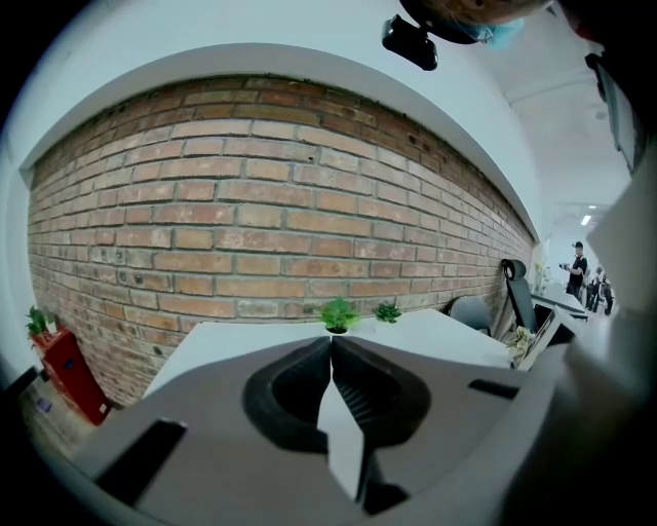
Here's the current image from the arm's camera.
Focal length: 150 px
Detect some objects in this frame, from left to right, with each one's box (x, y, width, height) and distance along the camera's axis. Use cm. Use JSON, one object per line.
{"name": "white desk", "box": [145, 309, 364, 87], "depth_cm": 38.2}
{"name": "green potted plant", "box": [320, 297, 39, 37], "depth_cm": 31.0}
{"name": "green potted plant", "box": [374, 302, 27, 22], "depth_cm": 35.3}

